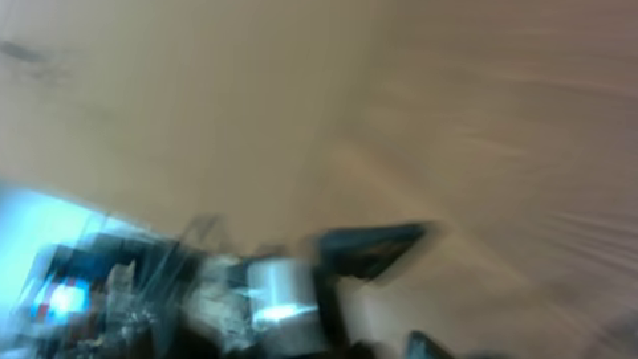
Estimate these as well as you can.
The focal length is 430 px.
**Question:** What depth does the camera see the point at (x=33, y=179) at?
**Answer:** around 775 millimeters

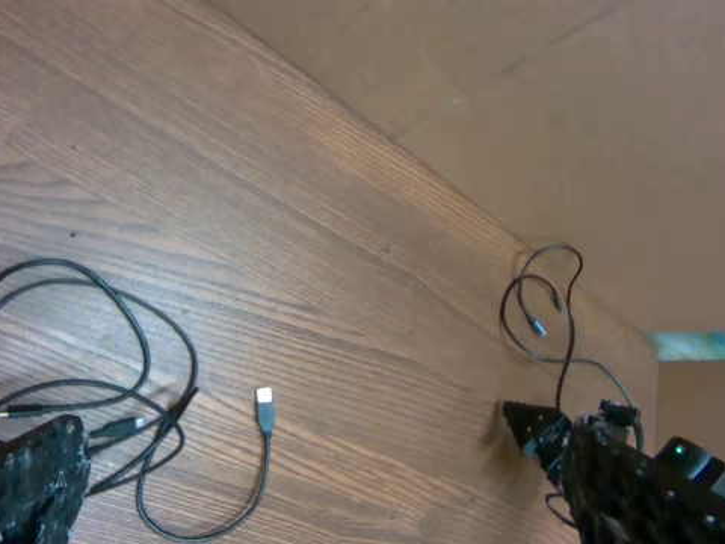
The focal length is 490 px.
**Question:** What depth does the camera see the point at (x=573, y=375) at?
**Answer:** around 817 millimeters

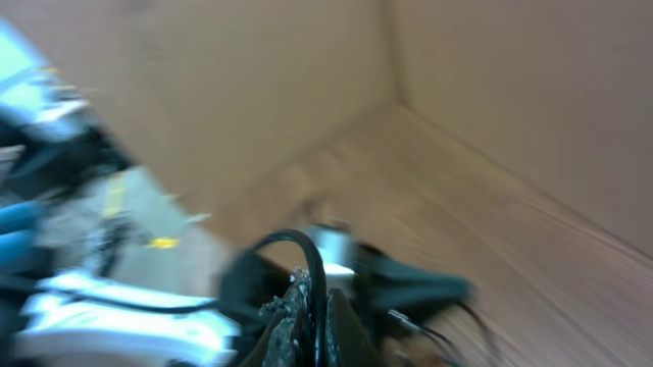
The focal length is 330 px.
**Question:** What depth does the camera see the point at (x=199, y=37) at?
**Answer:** around 750 millimeters

